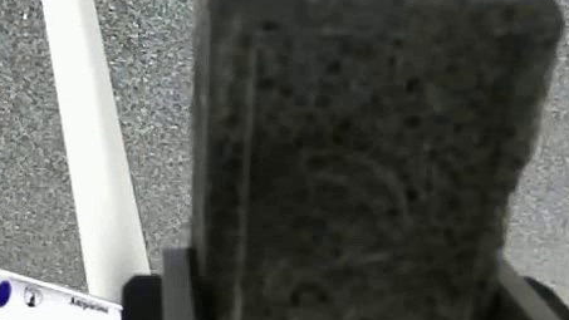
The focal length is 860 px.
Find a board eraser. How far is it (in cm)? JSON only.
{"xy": [376, 49], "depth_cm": 12.9}
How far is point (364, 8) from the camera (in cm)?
12.7
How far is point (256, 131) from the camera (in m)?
0.13
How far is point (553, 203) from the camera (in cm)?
235.3
